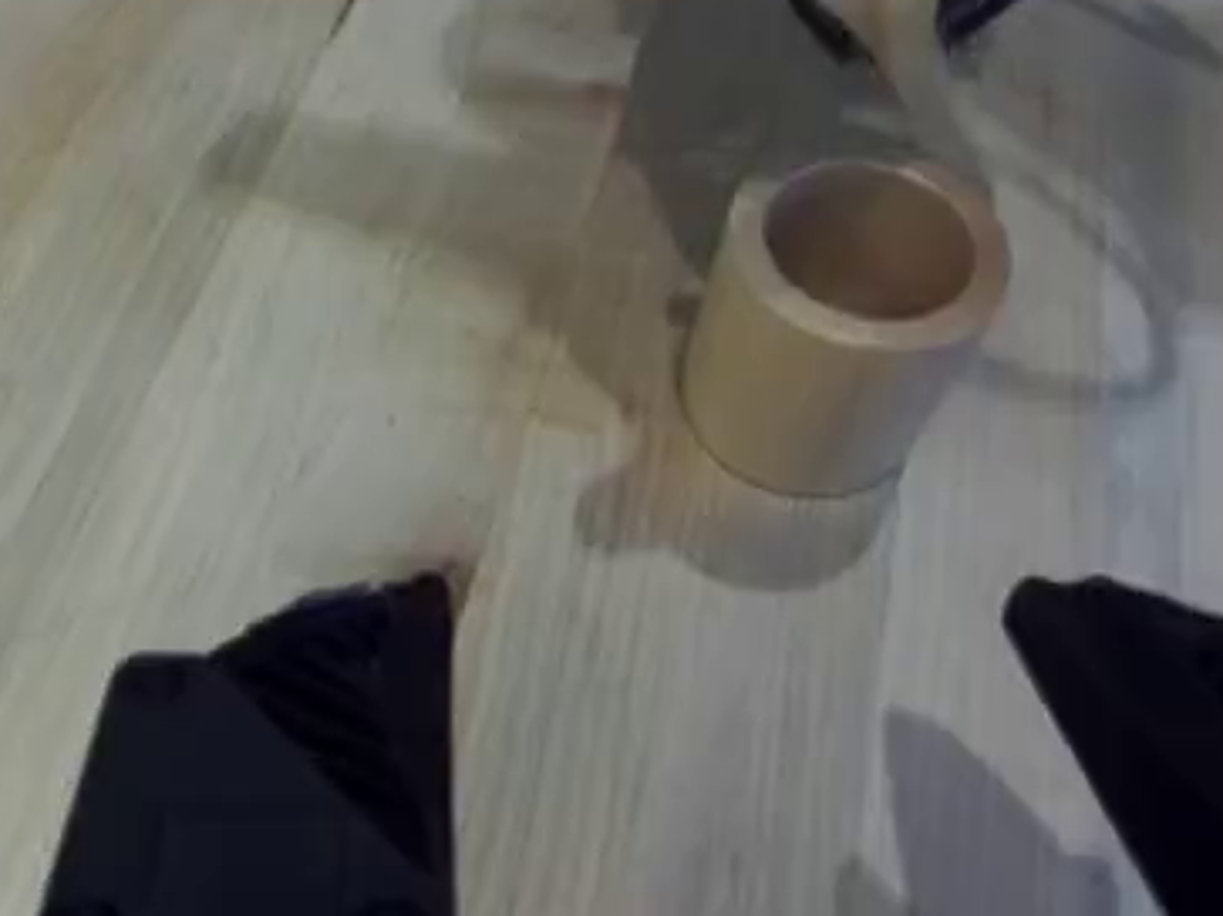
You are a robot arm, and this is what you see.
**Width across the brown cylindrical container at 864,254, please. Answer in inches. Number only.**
2.1

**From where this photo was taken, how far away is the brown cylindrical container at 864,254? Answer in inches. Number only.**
11.2

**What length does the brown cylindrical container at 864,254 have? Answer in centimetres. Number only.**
7.6

